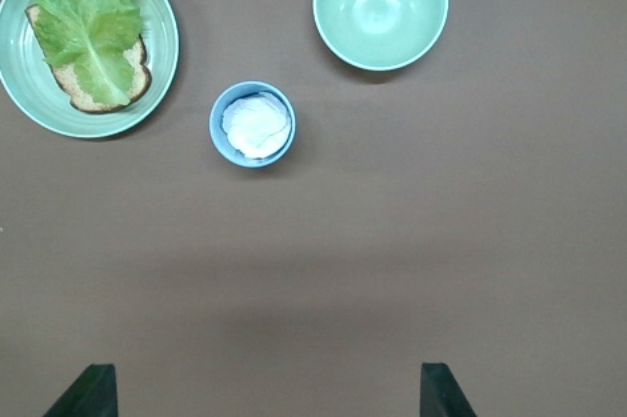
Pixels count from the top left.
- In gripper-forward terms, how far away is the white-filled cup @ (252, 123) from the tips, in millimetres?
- About 374 mm.
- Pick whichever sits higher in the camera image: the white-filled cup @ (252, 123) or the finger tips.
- The white-filled cup @ (252, 123).
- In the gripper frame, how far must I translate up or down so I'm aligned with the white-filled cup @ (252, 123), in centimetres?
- Up 8.8 cm.
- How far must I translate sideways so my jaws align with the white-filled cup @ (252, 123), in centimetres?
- Left 4.2 cm.
